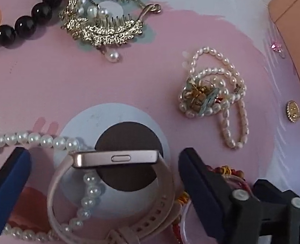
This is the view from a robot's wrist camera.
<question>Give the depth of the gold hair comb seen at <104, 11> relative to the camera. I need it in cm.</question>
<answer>14.4 cm from the camera.</answer>
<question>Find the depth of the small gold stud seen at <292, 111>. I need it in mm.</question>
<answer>I'd estimate 177 mm.</answer>
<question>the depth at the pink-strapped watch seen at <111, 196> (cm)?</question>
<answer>Close to 12.5 cm.</answer>
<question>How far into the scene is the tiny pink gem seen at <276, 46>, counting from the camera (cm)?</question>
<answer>Its depth is about 19.3 cm.</answer>
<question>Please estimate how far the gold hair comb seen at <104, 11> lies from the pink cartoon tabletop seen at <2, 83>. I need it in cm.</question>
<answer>About 8.8 cm, straight-line.</answer>
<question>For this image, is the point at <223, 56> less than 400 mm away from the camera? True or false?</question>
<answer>true</answer>
